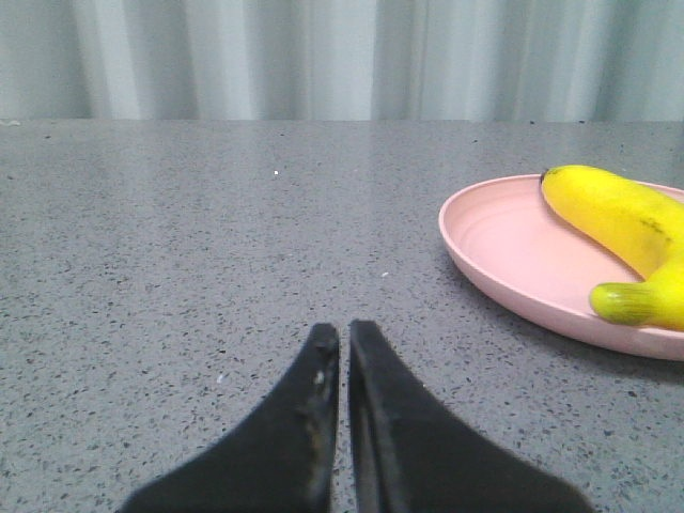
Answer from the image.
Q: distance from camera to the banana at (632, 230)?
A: Approx. 299 millimeters
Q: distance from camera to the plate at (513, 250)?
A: Approx. 344 millimeters
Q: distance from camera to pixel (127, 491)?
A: Approx. 179 millimeters
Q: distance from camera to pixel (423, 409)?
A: Approx. 76 millimeters
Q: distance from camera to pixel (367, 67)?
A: Approx. 651 millimeters
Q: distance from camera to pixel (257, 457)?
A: Approx. 62 millimeters
